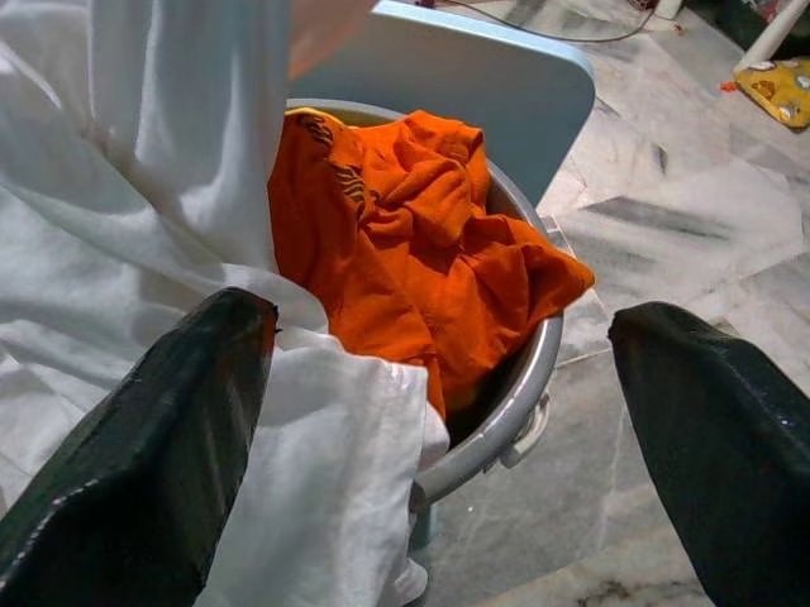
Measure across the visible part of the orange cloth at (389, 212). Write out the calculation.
True size ≈ 19.0 cm
Opposite edges: (301, 110), (511, 352)
Size in pixels = √((511 − 301)² + (352 − 110)²) = 320 px
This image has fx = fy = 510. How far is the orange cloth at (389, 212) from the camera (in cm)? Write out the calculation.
Distance from the camera = focal length × true size ÷ size in pixels = 510 × 19.0 ÷ 320 = 30.3 cm
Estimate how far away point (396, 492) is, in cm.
20.9
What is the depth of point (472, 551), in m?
0.751
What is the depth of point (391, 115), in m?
0.401
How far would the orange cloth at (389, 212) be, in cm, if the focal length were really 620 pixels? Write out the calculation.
Distance from the camera = focal length × true size ÷ size in pixels = 620 × 19.0 ÷ 320 = 36.8 cm
